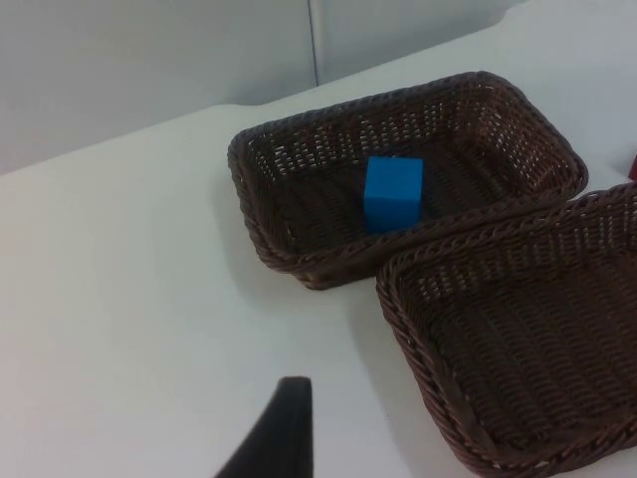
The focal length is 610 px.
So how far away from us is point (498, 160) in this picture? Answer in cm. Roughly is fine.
61 cm
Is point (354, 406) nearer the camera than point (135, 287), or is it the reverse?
point (354, 406)
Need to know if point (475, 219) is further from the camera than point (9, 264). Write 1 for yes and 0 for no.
0
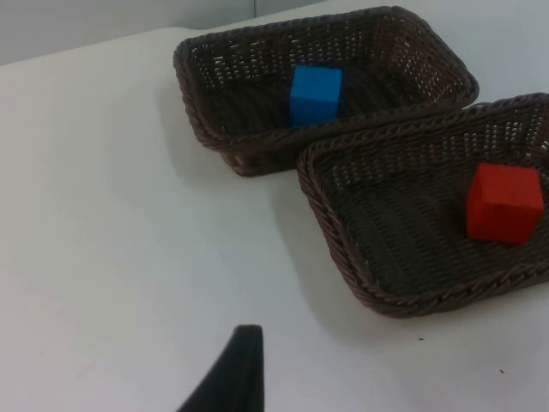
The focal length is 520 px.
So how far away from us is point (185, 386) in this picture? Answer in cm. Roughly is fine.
41 cm
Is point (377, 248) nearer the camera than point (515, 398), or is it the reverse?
point (515, 398)
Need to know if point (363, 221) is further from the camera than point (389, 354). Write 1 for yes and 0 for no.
1
